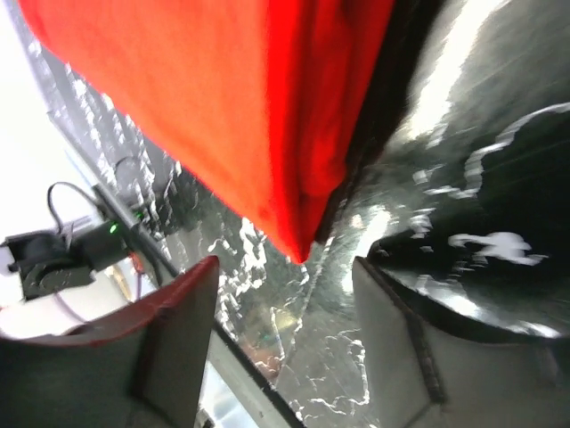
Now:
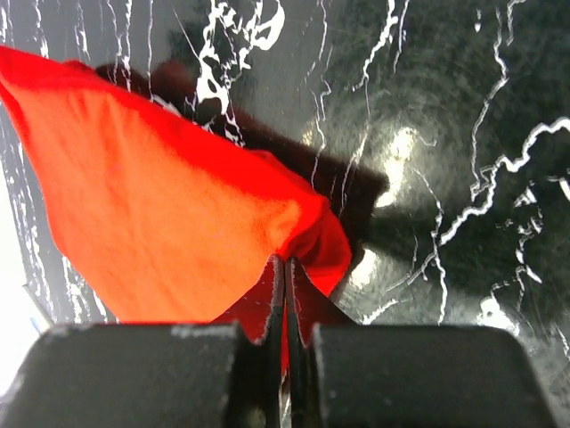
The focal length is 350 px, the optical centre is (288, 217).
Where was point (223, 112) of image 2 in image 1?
out of view
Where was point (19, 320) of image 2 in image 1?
[52, 153]
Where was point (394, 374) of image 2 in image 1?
on the gripper
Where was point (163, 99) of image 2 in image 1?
out of view
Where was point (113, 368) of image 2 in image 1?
on the gripper
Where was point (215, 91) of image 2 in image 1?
out of view
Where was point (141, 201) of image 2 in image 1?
out of view
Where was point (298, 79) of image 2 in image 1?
out of view
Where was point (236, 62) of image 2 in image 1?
out of view
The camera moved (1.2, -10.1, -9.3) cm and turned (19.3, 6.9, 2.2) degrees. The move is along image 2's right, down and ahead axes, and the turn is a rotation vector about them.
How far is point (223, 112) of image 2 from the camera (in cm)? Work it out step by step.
In image 1: out of view, so can't triangulate
Depth ≈ 19.2 cm
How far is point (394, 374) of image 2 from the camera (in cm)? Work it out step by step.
In image 1: it moves with the camera, so can't triangulate
Depth ≈ 3.1 cm
